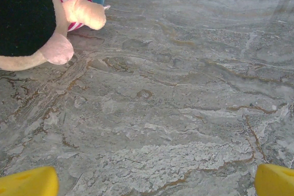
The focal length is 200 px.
### what correction lines the end effector up with the doll near column 77, row 11? horizontal and vertical
0.08 m to the left and 0.07 m up in the gripper's frame.

### Quick check: fingertips to the doll near column 77, row 11, along the approach axis, how far?
Looks like 0.16 m.

